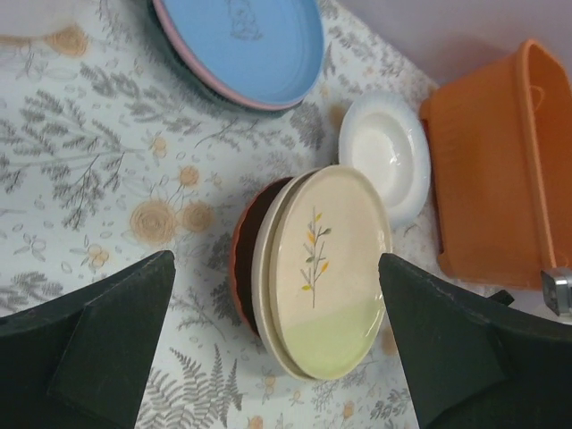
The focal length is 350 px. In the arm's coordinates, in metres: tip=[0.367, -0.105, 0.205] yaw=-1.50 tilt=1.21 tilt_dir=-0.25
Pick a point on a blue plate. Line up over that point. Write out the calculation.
Blue plate: pixel (255, 49)
Where the gripper would land: (133, 275)
Gap right in the picture ≈ 0.087 m
Gap up in the picture ≈ 0.231 m
Picture right, in the arm's axes = (cos(yaw), sin(yaw)) = (cos(-1.50), sin(-1.50)) = (0.071, -0.997)
Picture up, in the arm's axes = (-sin(yaw), cos(yaw)) = (0.997, 0.071)
Move = gap right · picture right + gap up · picture up = 0.087 · (0.071, -0.997) + 0.231 · (0.997, 0.071) = (0.236, -0.070) m
Target = tip + move = (0.367, -0.105) + (0.236, -0.070) = (0.603, -0.175) m
Length of the move = √(0.236² + (-0.070)²) = 0.246 m
Lined up before the move (within 0.02 m)? 0.246 ≥ 0.02, so no
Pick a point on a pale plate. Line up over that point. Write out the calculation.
Pale plate: pixel (332, 237)
Where the gripper would land: (133, 275)
Gap right in the picture ≈ 0.164 m
Gap up in the picture ≈ 0.040 m
Picture right, in the arm's axes = (cos(yaw), sin(yaw)) = (cos(-1.50), sin(-1.50)) = (0.071, -0.997)
Picture up, in the arm's axes = (-sin(yaw), cos(yaw)) = (0.997, 0.071)
Move = gap right · picture right + gap up · picture up = 0.164 · (0.071, -0.997) + 0.040 · (0.997, 0.071) = (0.052, -0.161) m
Target = tip + move = (0.367, -0.105) + (0.052, -0.161) = (0.419, -0.266) m
Length of the move = √(0.052² + (-0.161)²) = 0.169 m
Lined up before the move (within 0.02 m)? 0.169 ≥ 0.02, so no
